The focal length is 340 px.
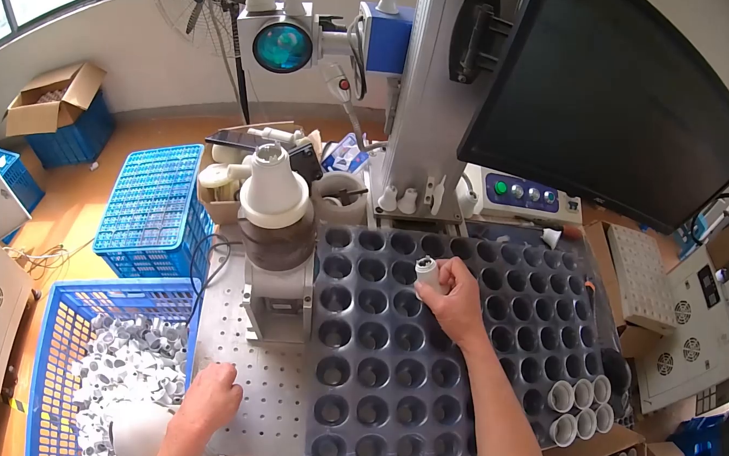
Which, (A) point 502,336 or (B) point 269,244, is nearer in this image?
(B) point 269,244

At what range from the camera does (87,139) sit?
1.653 meters

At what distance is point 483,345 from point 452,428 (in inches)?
4.80

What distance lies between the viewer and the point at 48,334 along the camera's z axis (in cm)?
70.0

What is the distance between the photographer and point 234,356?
44.4 centimetres

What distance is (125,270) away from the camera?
1.190 meters

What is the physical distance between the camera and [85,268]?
1306mm

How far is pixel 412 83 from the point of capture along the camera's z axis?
43.3cm

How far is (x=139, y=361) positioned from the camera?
36.16 inches

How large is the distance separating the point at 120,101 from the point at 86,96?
308 millimetres

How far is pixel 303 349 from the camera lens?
475mm

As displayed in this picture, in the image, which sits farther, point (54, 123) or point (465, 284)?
point (54, 123)

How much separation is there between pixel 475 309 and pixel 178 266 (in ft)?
3.771

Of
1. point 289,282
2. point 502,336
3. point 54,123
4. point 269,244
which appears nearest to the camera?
point 269,244

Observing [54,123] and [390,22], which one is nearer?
[390,22]

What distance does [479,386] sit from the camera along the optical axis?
396 millimetres

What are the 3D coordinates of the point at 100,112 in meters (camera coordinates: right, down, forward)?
(-1.751, -0.888, 1.674)

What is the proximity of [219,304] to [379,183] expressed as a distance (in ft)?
1.173

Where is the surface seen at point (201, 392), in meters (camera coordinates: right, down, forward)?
(-0.184, 0.187, 0.315)

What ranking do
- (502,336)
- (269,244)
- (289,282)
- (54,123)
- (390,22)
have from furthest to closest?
(54,123), (502,336), (390,22), (289,282), (269,244)

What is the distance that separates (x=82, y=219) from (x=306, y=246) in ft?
6.728

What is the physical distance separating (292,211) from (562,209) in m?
0.720

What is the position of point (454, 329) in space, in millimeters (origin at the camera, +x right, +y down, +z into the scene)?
(124, 132, 423)
